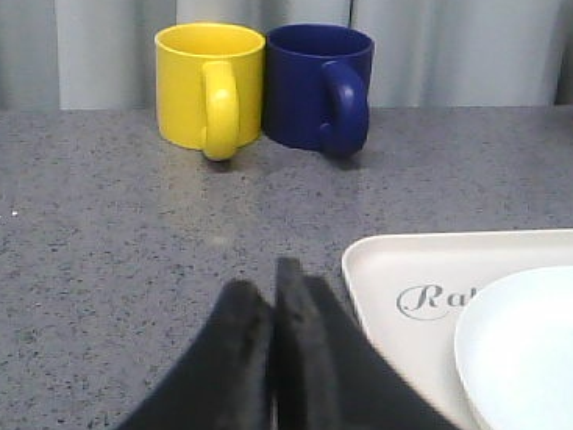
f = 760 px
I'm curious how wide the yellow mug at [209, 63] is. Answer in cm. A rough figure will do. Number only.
8

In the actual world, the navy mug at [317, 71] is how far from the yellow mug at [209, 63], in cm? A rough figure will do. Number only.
8

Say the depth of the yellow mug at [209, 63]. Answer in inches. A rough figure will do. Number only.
23

